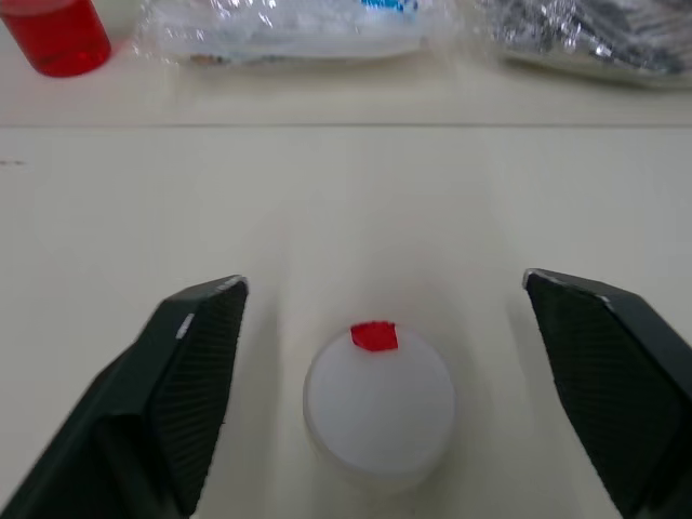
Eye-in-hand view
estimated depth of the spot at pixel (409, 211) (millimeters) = 146
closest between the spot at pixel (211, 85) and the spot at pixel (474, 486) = spot at pixel (474, 486)
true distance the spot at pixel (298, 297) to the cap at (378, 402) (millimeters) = 42
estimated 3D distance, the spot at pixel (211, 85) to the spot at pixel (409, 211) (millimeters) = 112
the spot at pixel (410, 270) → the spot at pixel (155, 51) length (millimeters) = 134
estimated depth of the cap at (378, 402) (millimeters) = 95
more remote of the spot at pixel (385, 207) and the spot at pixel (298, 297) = spot at pixel (385, 207)
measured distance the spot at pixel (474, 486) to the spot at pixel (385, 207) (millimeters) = 89
